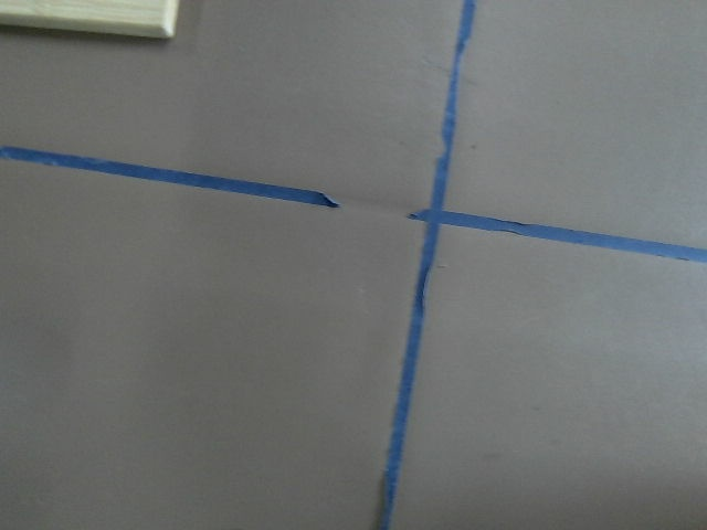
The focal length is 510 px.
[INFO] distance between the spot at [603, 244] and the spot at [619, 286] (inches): 1.3
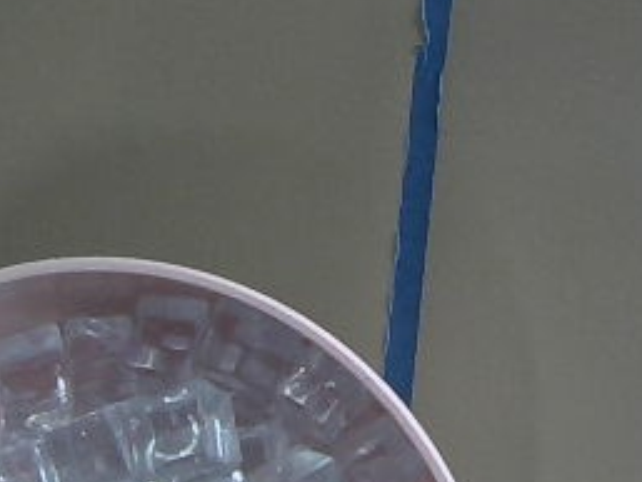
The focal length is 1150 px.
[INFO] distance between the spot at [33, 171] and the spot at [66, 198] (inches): 0.6
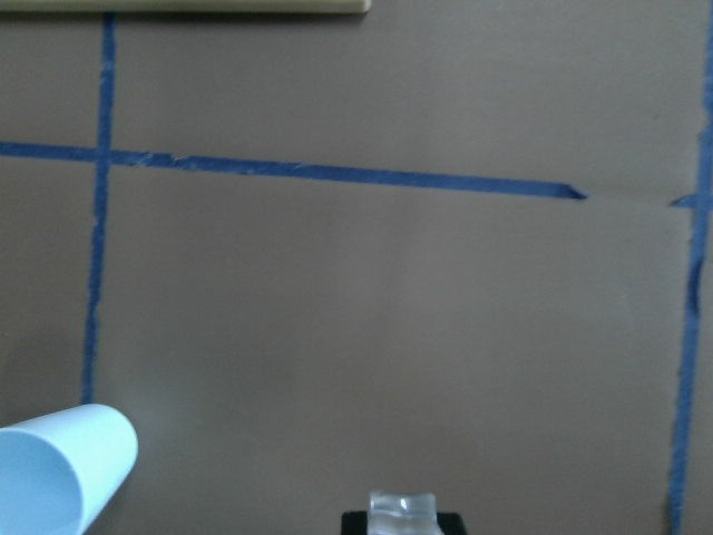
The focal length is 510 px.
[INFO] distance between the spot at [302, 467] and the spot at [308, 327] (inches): 3.7
